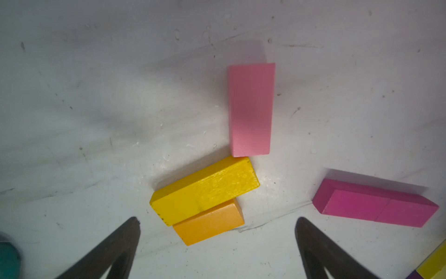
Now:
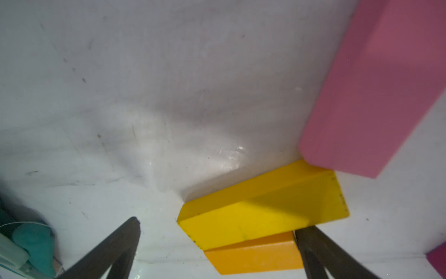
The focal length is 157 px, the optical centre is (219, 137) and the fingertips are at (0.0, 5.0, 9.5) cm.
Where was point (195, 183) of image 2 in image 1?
[161, 175]
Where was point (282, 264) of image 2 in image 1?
[229, 224]
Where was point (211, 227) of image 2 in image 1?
[174, 204]
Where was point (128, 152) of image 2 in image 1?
[105, 159]
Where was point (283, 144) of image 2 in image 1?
[215, 139]
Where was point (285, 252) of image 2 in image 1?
[230, 213]
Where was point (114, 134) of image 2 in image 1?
[94, 145]
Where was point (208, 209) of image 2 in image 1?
[171, 190]
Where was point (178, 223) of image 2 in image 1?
[151, 203]
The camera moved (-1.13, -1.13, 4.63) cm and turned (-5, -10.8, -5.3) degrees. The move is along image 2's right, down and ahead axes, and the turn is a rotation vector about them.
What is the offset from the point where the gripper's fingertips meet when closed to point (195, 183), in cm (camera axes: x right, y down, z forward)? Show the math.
Same point in image 1: (161, 175)
Lens distortion: small
Without the rotation = (161, 175) rotated by (5, 10.8, 5.3) degrees = (191, 155)
Parallax in y = 155 − 183 = -28 px
Pixels from centre = 155 − 137 = 18 px
Depth = (focal length × move down − pixels from centre × move ahead) / parallax = (157 × (-1.13) − 18 × 4.63) / (-28) = (-177.41 − 83.34) / (-28) = -260.75 / (-28) = 9.3 cm
Right of the camera = (x − centre x) × depth / focal length = (195 − 219) × 9.3 / 157 = -1.4 cm
Down from the camera = (y − centre y) × depth / focal length = (183 − 137) × 9.3 / 157 = 2.7 cm
From the fingertips = (right, down, depth) − fingertips = (-1.4, 2.7, 9.3) − (0.0, 5.0, 9.5) = (-1.4, -2.3, -0.2) cm
If I closed now, would that point be between the fingertips? no
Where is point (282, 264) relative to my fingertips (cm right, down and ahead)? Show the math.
Same point in image 1: (229, 224)
Lens distortion: small
Without the rotation = (229, 224) rotated by (5, 10.8, 5.3) degrees = (251, 211)
Parallax in y = 211 − 264 = -53 px
Pixels from centre = 211 − 137 = 74 px
Depth = (focal length × move down − pixels from centre × move ahead) / parallax = (157 × (-1.13) − 74 × 4.63) / (-53) = (-177.41 − 342.62) / (-53) = -520.03 / (-53) = 9.8 cm
Right of the camera ≈ 3.9 cm
Down from the camera ≈ 7.5 cm
From the fingertips = (right, down, depth) − fingertips = (3.9, 7.5, 9.8) − (0.0, 5.0, 9.5) = (3.9, 2.5, 0.3) cm
If I closed now, would that point be between the fingertips? no
